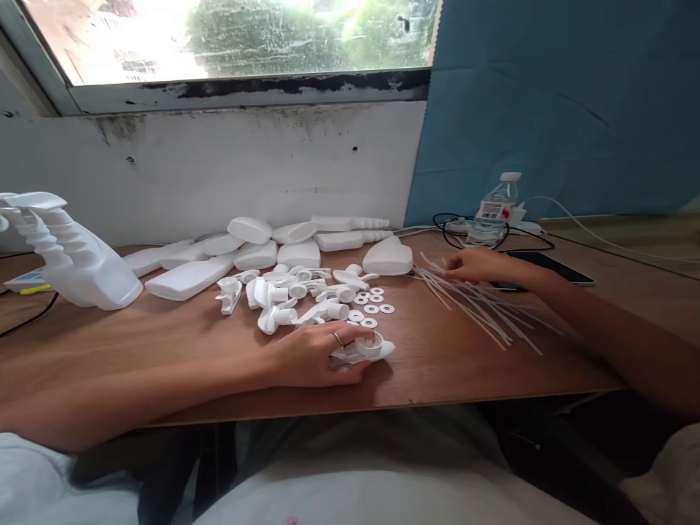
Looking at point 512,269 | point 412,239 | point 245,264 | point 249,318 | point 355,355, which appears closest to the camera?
point 355,355

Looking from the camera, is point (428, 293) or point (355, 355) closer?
point (355, 355)

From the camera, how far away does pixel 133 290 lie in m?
0.410

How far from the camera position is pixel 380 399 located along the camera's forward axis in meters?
0.254

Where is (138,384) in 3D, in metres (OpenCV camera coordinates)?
(-0.217, 0.167, 0.209)

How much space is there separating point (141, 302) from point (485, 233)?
2.503 feet

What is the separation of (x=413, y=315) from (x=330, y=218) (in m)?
0.395

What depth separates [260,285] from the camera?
388 millimetres

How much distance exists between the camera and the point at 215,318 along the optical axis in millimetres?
362

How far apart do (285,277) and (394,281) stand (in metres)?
0.212

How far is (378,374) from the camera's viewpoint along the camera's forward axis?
0.279 m

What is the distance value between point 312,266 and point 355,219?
0.237 metres

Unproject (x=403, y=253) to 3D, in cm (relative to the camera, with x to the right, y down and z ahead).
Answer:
(10.7, -2.4, 49.4)

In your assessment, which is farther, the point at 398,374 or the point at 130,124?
the point at 130,124

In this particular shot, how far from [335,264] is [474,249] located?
0.278 metres

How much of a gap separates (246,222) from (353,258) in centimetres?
27.7

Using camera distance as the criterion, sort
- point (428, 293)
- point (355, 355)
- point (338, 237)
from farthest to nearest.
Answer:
point (338, 237) > point (428, 293) > point (355, 355)

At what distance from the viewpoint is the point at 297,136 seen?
55.6 centimetres

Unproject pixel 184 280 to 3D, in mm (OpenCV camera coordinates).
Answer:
(-311, 46, 397)

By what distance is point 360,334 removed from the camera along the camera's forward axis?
0.257m

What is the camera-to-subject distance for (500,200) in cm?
54.4

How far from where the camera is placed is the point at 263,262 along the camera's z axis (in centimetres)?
49.2

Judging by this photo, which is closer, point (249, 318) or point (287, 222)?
point (249, 318)
